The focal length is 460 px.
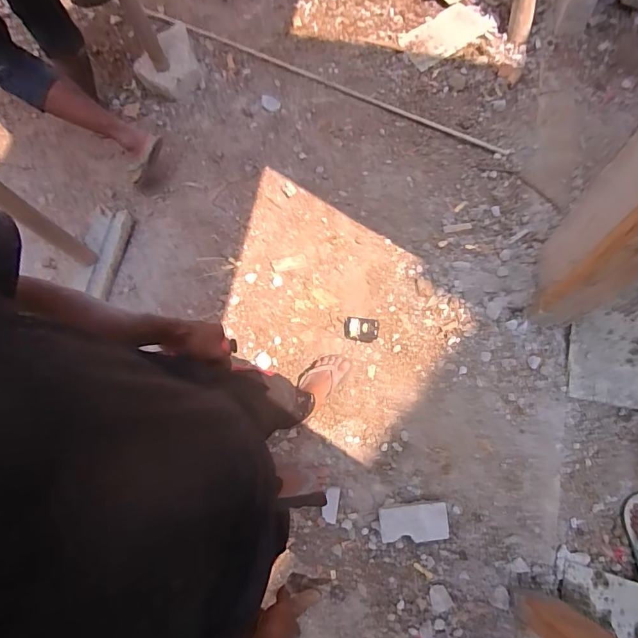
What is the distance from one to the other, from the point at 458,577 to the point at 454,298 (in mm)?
818

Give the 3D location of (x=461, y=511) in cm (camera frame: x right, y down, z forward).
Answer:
(41.7, 55.6, 127.0)

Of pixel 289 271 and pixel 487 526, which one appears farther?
pixel 289 271

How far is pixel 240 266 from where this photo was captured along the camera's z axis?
1.559 m

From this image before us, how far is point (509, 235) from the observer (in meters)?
1.489

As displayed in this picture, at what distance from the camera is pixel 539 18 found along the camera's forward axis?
1713mm

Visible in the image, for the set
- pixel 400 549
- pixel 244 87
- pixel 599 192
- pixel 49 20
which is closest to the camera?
pixel 599 192

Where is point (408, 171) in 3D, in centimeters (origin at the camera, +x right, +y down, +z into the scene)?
(32.6, -52.6, 161.0)

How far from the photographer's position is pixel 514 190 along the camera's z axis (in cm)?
154.7

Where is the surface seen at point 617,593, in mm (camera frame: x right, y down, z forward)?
(829, 761, 1172)

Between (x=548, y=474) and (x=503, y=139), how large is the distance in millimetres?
1161

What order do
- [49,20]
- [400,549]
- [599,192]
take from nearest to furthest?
[599,192]
[400,549]
[49,20]

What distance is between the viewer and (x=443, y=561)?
121.9cm

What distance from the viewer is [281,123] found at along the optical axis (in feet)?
5.555

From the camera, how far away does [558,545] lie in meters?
1.236

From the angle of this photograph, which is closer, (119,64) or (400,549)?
(400,549)

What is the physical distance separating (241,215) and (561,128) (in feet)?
3.933

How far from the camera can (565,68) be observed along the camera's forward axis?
165.4cm

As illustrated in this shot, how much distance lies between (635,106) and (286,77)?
130.3 centimetres

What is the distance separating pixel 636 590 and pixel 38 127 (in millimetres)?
2486

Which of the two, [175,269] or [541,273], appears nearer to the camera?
[541,273]

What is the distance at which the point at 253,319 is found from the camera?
1496mm

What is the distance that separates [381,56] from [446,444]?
144.5cm
